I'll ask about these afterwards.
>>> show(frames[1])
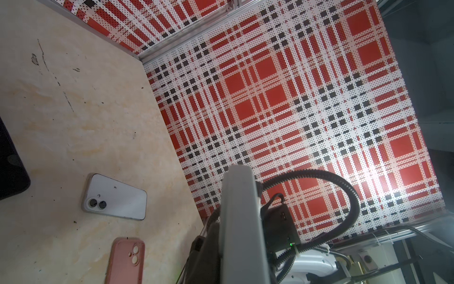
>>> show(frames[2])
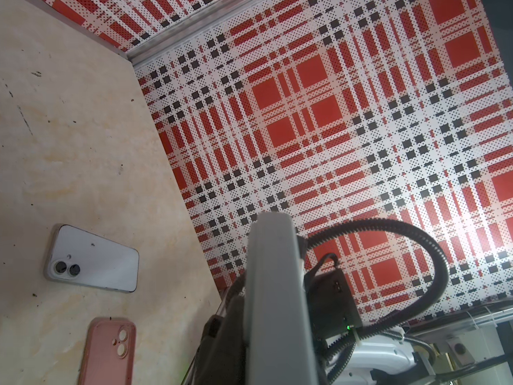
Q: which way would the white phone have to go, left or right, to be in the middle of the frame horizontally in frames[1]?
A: Right
